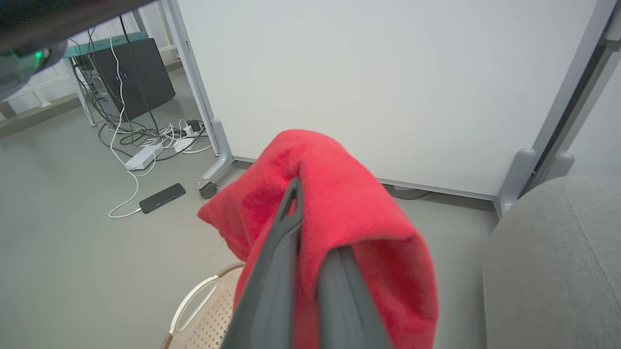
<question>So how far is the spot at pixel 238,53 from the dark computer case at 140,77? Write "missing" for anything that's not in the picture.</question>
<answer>Approximately 53.5 inches</answer>
